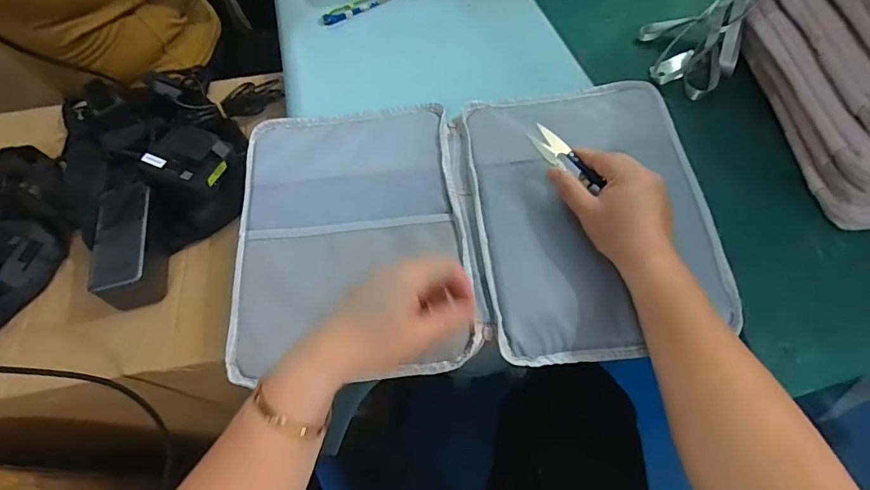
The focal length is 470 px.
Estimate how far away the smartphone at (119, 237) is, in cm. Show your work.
Edge pixels: (123, 186), (115, 287)
Real span across the view ≈ 10.7 cm
Span in the image = sqrt((123 - 115)^2 + (287 - 186)^2) = 101 px
Distance from the camera = focal length * real span / span in the image = 470 * 10.7 / 101 = 49.8 cm
